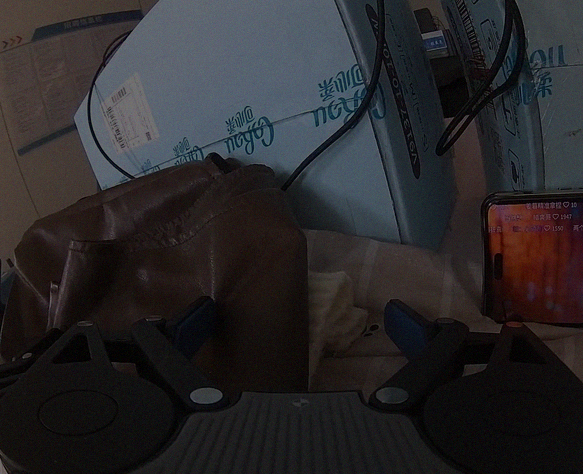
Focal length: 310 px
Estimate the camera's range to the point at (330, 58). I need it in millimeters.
149 mm
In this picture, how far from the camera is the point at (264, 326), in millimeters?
131 mm
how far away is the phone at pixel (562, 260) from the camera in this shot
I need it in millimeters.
110 mm
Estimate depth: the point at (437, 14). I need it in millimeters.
2486 mm
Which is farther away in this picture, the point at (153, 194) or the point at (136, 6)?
The point at (136, 6)
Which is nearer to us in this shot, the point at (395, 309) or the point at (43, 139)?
The point at (395, 309)
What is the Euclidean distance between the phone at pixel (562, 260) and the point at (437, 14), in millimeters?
3644 mm
